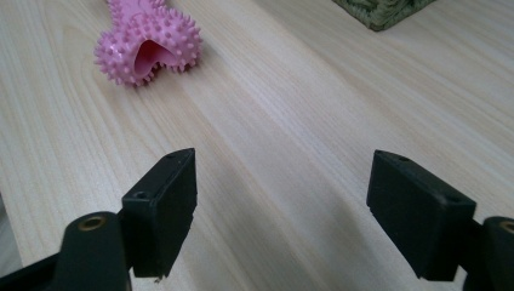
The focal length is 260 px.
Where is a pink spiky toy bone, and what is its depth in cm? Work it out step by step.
Position in the image: (152, 39)
Opposite edges: (98, 43), (199, 43)
Span in the image = 199 - 98 = 101 px
True span ≈ 5.3 cm
Depth = focal length × true span / span in the image = 260 × 5.3 / 101 = 13.6 cm
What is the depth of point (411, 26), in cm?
16.7
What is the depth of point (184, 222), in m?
0.081
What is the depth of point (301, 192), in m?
0.125
